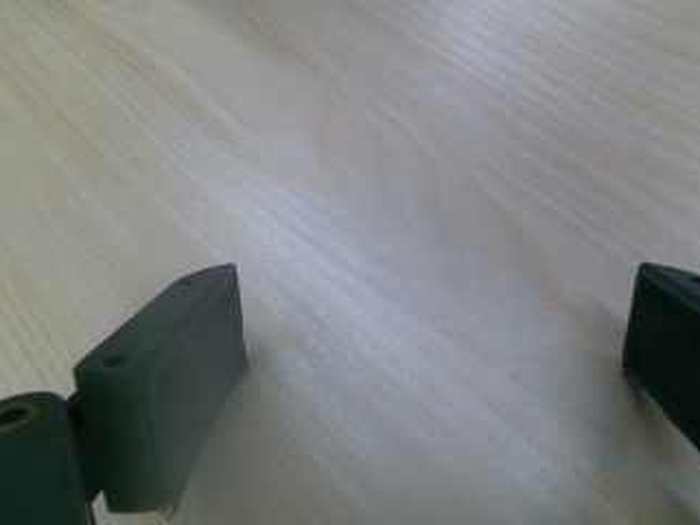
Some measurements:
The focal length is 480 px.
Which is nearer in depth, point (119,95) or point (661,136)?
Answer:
Point (661,136)
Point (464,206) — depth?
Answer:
11.8 centimeters
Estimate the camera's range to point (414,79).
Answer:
14.0 centimeters
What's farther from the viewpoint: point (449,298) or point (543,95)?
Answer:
Point (543,95)
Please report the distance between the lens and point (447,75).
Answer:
14.0 centimeters
